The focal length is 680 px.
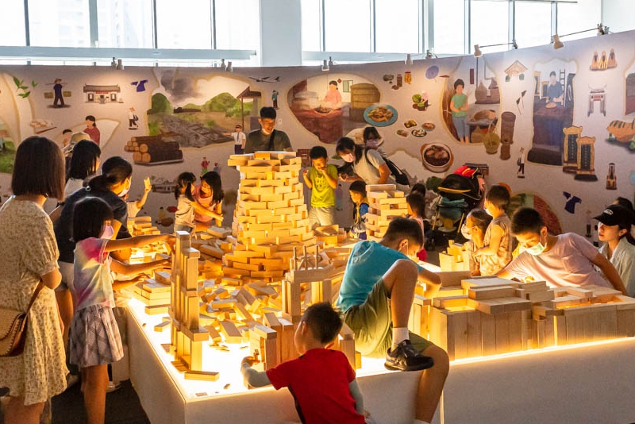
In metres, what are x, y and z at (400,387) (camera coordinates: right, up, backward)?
(0.44, -0.94, -3.67)

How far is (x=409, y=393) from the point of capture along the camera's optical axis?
12.1ft

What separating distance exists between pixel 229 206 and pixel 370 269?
728 cm

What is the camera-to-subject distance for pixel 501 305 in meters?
3.89

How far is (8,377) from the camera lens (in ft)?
10.7

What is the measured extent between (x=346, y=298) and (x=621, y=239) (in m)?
2.54

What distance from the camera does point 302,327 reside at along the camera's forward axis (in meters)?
3.33

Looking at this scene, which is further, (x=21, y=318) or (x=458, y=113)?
(x=458, y=113)

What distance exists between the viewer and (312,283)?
392 cm

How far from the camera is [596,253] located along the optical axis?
14.9 feet

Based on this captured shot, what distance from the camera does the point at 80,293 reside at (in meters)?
3.94

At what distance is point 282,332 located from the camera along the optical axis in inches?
142

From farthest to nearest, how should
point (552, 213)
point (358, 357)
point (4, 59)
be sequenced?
point (4, 59) → point (552, 213) → point (358, 357)

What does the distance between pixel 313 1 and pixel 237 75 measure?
5093 millimetres

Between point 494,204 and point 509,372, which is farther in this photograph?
point 494,204

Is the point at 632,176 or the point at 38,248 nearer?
the point at 38,248

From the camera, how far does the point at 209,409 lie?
10.9 ft

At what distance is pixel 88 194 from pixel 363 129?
20.3ft

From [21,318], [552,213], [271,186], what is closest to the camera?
[21,318]

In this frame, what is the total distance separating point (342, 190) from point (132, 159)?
3379 mm

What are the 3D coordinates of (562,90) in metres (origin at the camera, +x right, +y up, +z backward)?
(3.25, 1.61, -8.94)

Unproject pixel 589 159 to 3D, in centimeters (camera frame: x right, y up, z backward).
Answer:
(350, 68, -869)

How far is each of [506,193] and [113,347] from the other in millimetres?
3410
